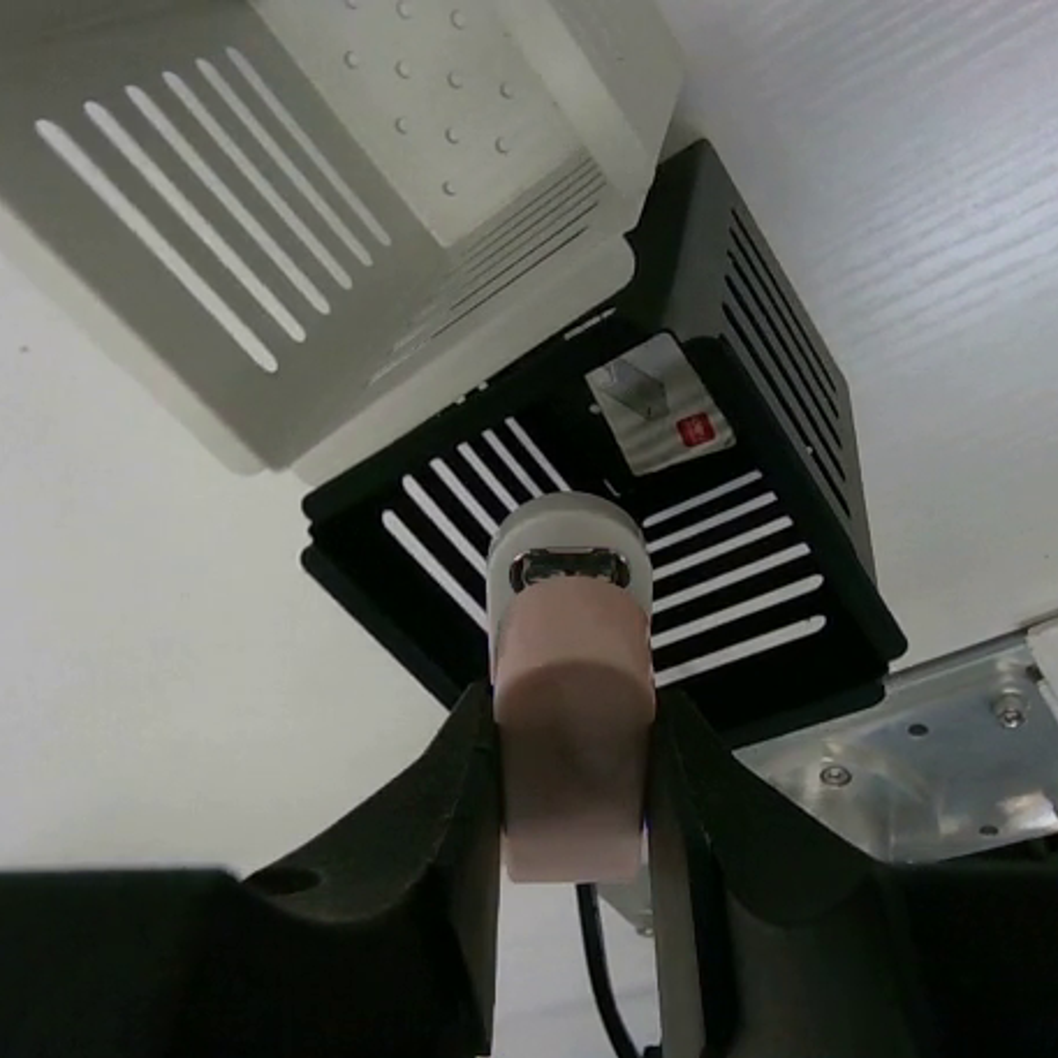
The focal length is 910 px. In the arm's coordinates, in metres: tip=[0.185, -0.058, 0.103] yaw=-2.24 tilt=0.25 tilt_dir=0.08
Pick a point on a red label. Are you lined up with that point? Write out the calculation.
Red label: pixel (695, 429)
Spot straight below the gripper: (578, 699)
Offset right in the picture ~ 0.011 m
Offset up in the picture ~ -0.008 m, after correcting for the viewing angle (in raw pixels, the point is above the landing spot)
Picture right, in the arm's axes = (cos(yaw), sin(yaw)) = (cos(-2.24), sin(-2.24)) = (-0.620, -0.784)
Picture up, in the arm's axes = (-sin(yaw), cos(yaw)) = (0.784, -0.620)
Move = offset right * picture right + offset up * picture up = 0.011 * (-0.620, -0.784) + (-0.008) * (0.784, -0.620) = (-0.013, -0.004) m
Target = tip + move = (0.185, -0.058) + (-0.013, -0.004) = (0.172, -0.062) m
Distance to move = sqrt((-0.013)**2 + (-0.004)**2) = 0.014 m
Lined up (within 0.02 m)? 0.014 < 0.02, so yes
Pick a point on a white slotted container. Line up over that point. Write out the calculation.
White slotted container: pixel (313, 209)
Spot straight below the gripper: (578, 699)
Offset right in the picture ~ -0.072 m
Offset up in the picture ~ 0.050 m
Picture right, in the arm's axes = (cos(yaw), sin(yaw)) = (cos(-2.24), sin(-2.24)) = (-0.620, -0.784)
Picture up, in the arm's axes = (-sin(yaw), cos(yaw)) = (0.784, -0.620)
Move = offset right * picture right + offset up * picture up = -0.072 * (-0.620, -0.784) + 0.050 * (0.784, -0.620) = (0.084, 0.025) m
Target = tip + move = (0.185, -0.058) + (0.084, 0.025) = (0.269, -0.033) m
Distance to move = sqrt(0.084**2 + 0.025**2) = 0.088 m
Lined up already (within 0.02 m)? 0.088 >= 0.02, so no
